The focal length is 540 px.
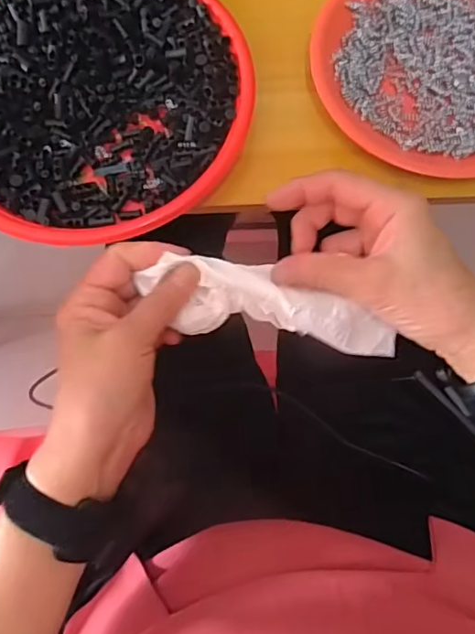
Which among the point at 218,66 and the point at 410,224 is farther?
the point at 218,66

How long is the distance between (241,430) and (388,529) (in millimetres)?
165

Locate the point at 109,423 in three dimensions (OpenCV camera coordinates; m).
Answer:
(-0.066, 0.054, 0.285)

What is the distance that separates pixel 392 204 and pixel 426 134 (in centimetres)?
14.3

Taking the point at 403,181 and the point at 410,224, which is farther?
the point at 403,181

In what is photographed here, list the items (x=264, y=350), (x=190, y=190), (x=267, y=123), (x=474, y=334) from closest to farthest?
(x=474, y=334)
(x=190, y=190)
(x=267, y=123)
(x=264, y=350)

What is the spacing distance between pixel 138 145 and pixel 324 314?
0.660 feet

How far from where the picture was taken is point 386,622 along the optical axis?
29.5cm

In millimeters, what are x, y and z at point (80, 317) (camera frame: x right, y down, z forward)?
(-87, 0, 304)

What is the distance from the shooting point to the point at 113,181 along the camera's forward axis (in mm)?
395

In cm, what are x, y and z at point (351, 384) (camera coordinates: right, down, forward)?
(10.6, 6.2, 50.0)

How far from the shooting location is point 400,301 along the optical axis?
0.921 feet

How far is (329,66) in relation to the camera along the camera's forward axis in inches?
15.47

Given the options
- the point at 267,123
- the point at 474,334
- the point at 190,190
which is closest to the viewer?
the point at 474,334

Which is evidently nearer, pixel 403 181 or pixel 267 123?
pixel 403 181

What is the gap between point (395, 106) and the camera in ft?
1.319

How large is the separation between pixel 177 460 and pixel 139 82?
1.097 feet

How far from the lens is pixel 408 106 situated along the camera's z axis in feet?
1.317

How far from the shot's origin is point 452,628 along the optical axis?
0.301m

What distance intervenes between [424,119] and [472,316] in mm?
196

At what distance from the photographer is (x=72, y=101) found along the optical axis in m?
0.396

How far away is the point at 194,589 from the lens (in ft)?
1.131

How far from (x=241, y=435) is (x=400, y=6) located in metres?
0.406
